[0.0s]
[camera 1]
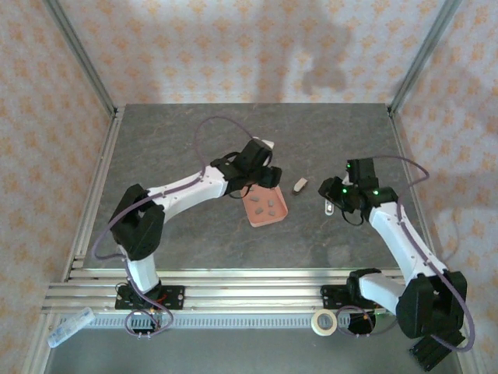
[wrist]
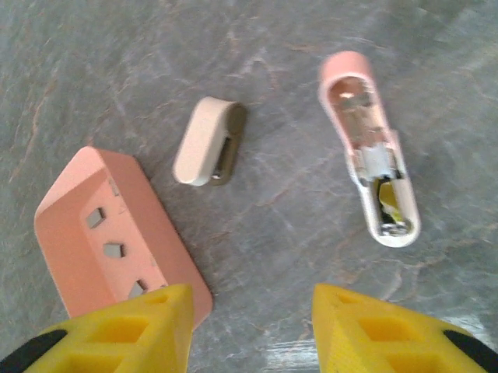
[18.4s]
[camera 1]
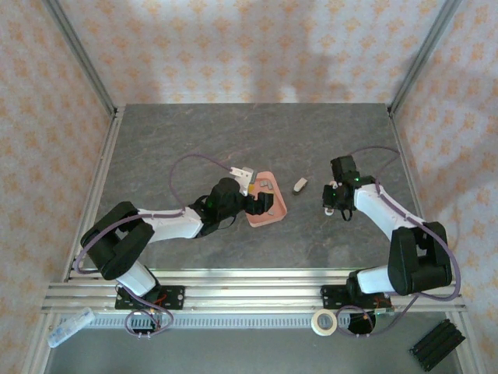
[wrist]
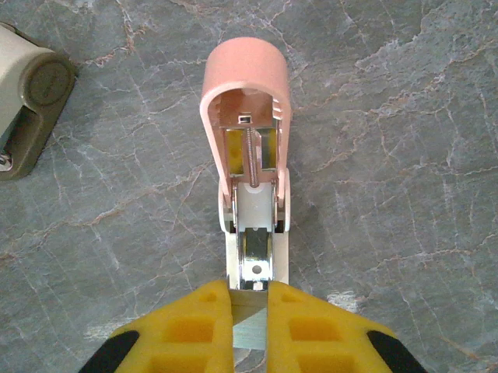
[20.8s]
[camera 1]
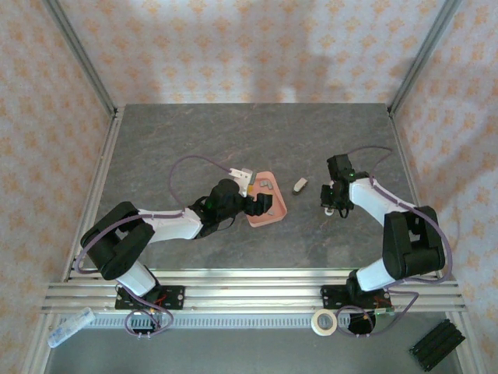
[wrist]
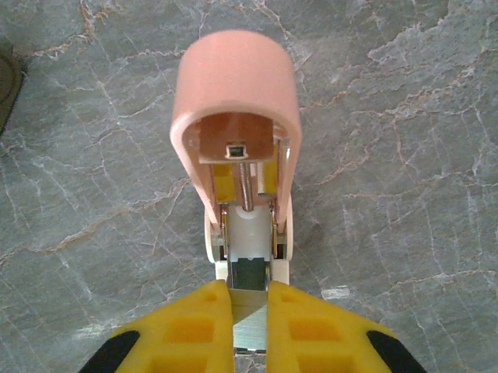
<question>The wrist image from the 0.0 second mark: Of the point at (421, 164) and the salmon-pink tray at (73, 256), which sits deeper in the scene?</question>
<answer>The salmon-pink tray at (73, 256)</answer>
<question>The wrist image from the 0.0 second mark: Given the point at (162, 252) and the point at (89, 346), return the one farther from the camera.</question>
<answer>The point at (162, 252)</answer>
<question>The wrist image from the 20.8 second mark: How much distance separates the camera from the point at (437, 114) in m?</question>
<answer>0.110 m</answer>
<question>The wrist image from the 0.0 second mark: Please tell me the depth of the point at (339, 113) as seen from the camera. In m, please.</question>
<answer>0.147 m</answer>
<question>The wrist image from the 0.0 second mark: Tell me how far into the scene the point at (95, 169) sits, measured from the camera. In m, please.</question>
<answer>0.289 m</answer>
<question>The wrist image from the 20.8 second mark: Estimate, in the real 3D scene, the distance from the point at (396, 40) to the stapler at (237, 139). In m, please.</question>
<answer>0.089 m</answer>
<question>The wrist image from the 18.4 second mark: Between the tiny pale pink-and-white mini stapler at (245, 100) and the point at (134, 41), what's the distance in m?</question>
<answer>0.091 m</answer>
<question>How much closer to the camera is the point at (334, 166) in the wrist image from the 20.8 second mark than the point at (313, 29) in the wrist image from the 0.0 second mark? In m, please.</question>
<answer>0.087 m</answer>
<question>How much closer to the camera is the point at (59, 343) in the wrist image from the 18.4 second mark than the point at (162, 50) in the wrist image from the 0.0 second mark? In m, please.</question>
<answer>0.114 m</answer>
